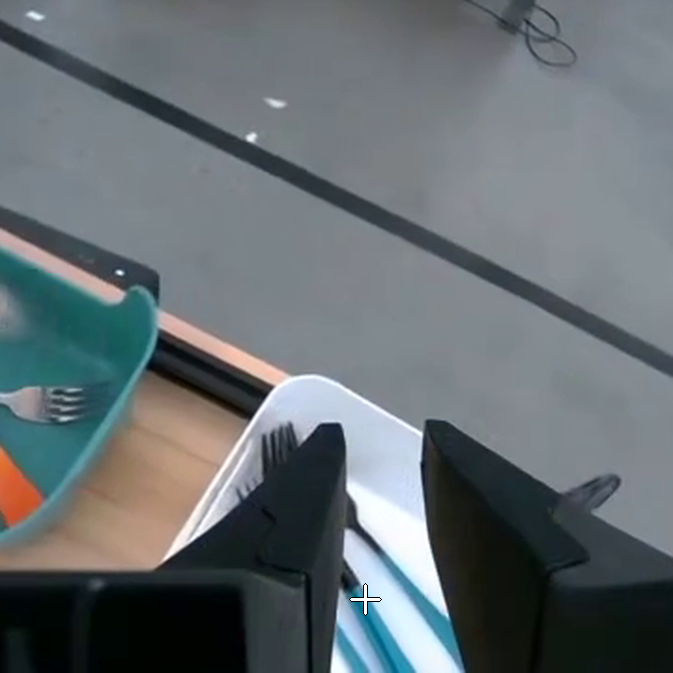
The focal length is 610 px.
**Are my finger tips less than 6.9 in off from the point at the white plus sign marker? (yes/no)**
No

